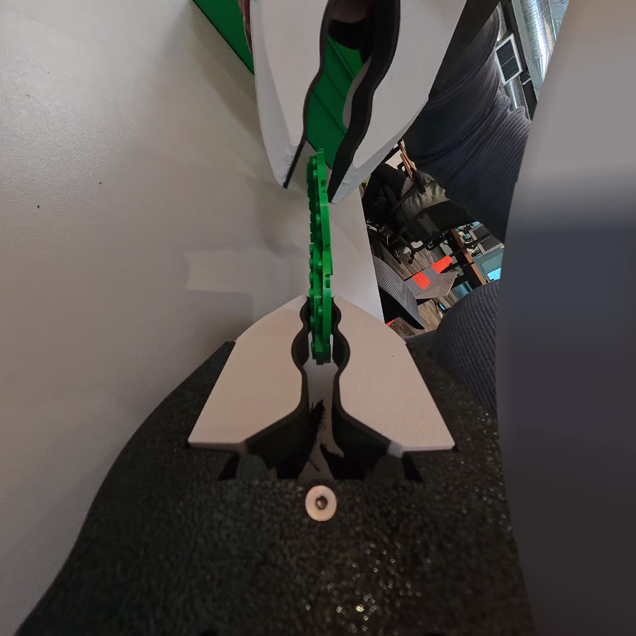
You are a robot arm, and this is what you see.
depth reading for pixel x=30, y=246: 10.0 cm
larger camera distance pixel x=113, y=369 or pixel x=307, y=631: pixel x=113, y=369
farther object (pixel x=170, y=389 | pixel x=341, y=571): pixel x=170, y=389
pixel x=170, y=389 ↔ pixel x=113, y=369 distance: 2.2 cm
